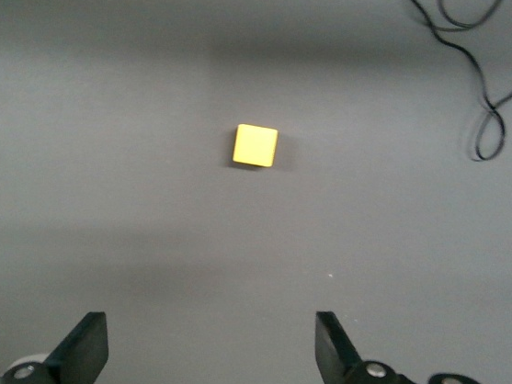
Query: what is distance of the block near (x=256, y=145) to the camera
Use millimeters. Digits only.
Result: 473
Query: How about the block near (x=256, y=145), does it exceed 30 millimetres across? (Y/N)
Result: Y
